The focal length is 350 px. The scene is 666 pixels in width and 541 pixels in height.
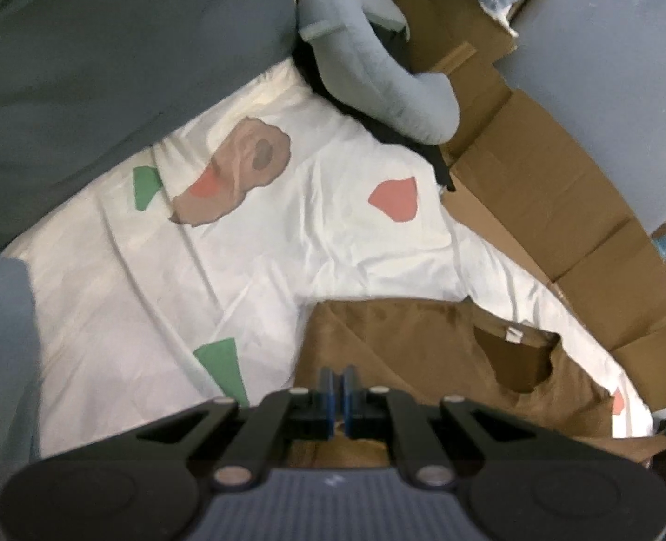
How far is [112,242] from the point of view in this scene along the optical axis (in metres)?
0.266

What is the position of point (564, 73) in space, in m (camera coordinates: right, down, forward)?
(0.382, -0.338, 0.407)

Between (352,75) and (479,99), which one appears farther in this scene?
(479,99)

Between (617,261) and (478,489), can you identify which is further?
(617,261)

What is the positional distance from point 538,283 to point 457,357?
0.872 ft

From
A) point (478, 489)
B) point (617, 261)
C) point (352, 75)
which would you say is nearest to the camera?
point (478, 489)

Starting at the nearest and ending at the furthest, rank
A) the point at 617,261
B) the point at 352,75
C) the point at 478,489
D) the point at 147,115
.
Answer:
1. the point at 478,489
2. the point at 147,115
3. the point at 352,75
4. the point at 617,261

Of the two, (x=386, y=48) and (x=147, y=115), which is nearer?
(x=147, y=115)

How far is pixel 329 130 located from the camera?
14.73 inches

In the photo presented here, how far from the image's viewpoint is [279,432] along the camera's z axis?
0.078 metres

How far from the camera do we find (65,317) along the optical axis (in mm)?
221

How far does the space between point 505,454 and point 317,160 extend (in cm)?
33.7

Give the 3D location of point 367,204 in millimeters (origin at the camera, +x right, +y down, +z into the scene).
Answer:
(37, -71, 364)

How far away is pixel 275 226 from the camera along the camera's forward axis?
0.334 m

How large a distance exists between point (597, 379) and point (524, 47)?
1.928 feet

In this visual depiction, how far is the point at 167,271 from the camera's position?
0.272 m

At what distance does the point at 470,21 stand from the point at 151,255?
55.1 cm

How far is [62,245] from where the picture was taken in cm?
24.6

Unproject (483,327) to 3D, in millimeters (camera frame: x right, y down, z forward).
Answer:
(181, 66, 382)

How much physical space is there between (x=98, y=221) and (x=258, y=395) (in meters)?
0.221

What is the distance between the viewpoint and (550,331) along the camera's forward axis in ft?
1.484

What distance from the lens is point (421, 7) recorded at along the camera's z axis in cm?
43.0

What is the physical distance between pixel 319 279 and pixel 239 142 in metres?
0.168
